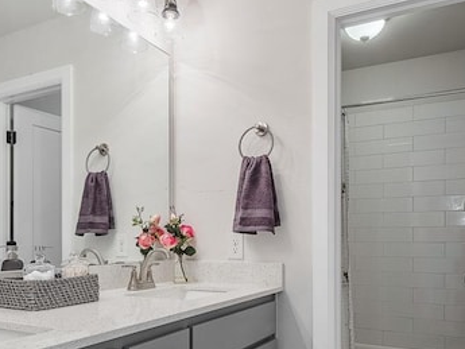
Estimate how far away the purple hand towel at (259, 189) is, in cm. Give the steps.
Endpoints: (256, 155), (256, 234)
True size ≈ 34.4 cm
Apparent size = 234 − 155 = 79 px
Focal length ≈ 470 px
Depth = focal length × true size / apparent size = 470 × 34.4 / 79 = 204.7 cm
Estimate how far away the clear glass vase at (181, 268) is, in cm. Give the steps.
Endpoints: (181, 255), (181, 283)
True size ≈ 13.7 cm
Apparent size = 283 − 255 = 28 px
Depth = focal length × true size / apparent size = 470 × 13.7 / 28 = 230.0 cm
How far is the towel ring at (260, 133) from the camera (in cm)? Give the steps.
Endpoints: (237, 140), (275, 140)
True size ≈ 16.9 cm
Apparent size = 275 − 237 = 38 px
Depth = focal length × true size / apparent size = 470 × 16.9 / 38 = 209.0 cm
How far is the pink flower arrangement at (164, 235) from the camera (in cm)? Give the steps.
Endpoints: (135, 235), (195, 235)
True size ≈ 28.5 cm
Apparent size = 195 − 135 = 60 px
Depth = focal length × true size / apparent size = 470 × 28.5 / 60 = 223.2 cm
